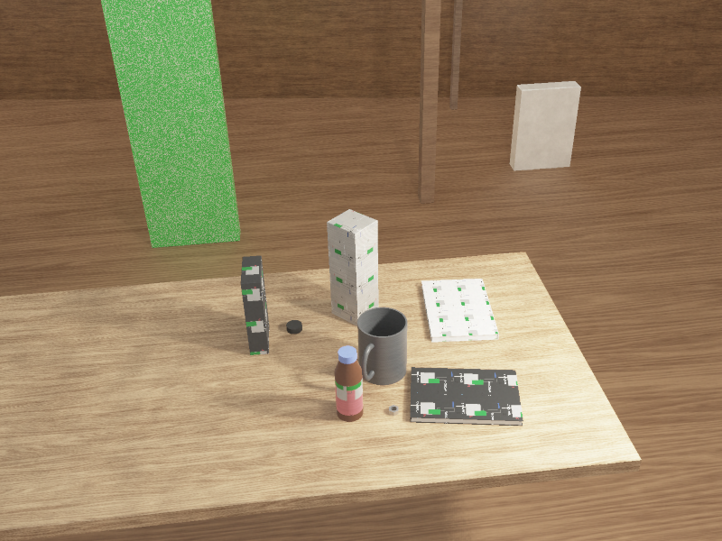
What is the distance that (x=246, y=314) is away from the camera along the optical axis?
1.39m

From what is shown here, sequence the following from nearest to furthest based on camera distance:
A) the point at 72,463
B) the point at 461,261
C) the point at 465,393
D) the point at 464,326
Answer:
the point at 72,463, the point at 465,393, the point at 464,326, the point at 461,261

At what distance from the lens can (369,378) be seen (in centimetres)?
133.7

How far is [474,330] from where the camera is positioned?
146.8 centimetres

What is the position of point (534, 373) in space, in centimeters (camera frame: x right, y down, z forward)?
(31.4, 18.6, 138.2)

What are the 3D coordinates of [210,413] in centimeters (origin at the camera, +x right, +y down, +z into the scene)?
(-25.8, 24.6, 131.6)

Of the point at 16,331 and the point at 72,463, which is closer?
the point at 72,463

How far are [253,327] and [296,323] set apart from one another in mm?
119

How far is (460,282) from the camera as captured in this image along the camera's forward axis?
1.60 meters

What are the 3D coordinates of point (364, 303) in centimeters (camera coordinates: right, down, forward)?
(0.6, 6.4, 149.3)

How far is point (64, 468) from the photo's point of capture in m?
1.22

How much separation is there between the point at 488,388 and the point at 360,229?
36.5 centimetres

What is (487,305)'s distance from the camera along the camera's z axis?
5.035 ft

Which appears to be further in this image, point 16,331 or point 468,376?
point 16,331

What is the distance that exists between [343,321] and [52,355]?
1.831 ft

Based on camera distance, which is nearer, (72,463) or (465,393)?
(72,463)

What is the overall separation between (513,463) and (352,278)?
457 millimetres

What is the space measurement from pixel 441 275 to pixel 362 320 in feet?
1.12

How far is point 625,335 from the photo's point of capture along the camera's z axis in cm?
258.9

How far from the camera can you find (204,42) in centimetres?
269.3

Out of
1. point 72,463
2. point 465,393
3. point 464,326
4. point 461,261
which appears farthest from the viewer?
point 461,261

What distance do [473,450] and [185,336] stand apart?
60.6cm

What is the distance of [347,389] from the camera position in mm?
1251
